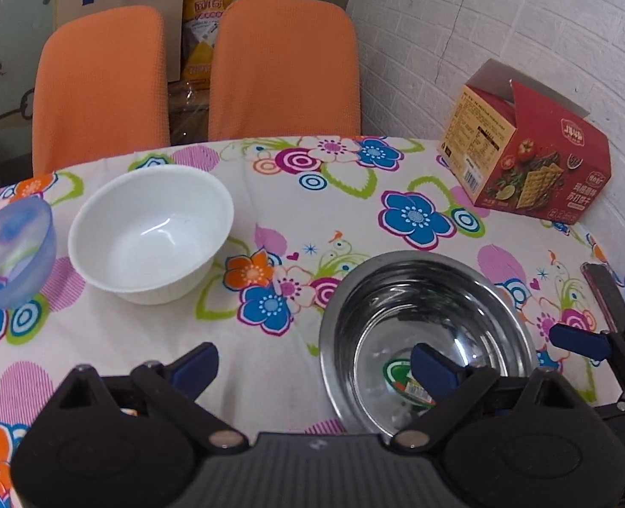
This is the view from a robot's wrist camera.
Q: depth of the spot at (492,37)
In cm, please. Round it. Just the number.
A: 44
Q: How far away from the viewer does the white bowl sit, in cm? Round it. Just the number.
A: 23
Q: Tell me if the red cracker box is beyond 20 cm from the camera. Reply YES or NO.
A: YES
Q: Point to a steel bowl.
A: (396,310)
